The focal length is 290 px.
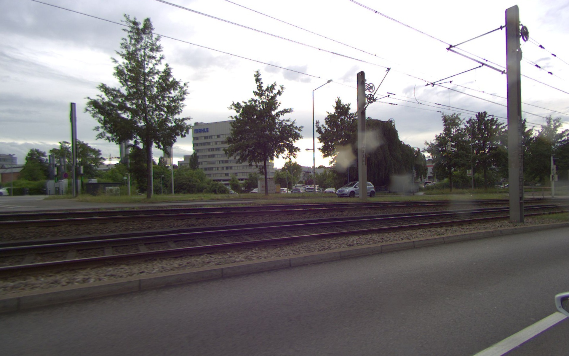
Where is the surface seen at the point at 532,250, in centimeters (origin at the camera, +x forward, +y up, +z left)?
(642, -149, -541)

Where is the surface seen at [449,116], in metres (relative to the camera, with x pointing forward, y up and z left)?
(43.47, 9.08, -24.23)

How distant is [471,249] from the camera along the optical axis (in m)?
6.39

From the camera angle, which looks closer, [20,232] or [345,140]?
[20,232]

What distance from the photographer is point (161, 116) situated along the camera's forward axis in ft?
77.7

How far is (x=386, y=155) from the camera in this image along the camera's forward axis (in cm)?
3686

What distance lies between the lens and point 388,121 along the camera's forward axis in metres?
39.4

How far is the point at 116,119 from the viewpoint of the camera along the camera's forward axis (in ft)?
64.1

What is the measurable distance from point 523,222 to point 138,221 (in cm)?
1218

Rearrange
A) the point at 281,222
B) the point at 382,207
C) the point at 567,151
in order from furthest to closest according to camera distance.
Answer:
the point at 567,151, the point at 382,207, the point at 281,222

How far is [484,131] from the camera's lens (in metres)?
47.0

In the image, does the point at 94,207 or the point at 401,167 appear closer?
the point at 94,207

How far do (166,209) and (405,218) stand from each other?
9245 mm

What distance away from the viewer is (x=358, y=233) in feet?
25.6

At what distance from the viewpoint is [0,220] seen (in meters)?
6.97

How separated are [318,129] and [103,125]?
21.0m

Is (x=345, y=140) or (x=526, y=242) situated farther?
(x=345, y=140)

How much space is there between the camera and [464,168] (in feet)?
156

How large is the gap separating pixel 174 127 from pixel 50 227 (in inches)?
617

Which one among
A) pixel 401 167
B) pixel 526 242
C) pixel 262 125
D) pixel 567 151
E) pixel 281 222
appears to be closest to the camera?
pixel 526 242

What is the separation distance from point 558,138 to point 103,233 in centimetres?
7784

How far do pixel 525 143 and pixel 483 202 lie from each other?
149 feet

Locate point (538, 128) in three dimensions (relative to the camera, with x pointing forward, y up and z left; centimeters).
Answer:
(5245, 892, -4532)
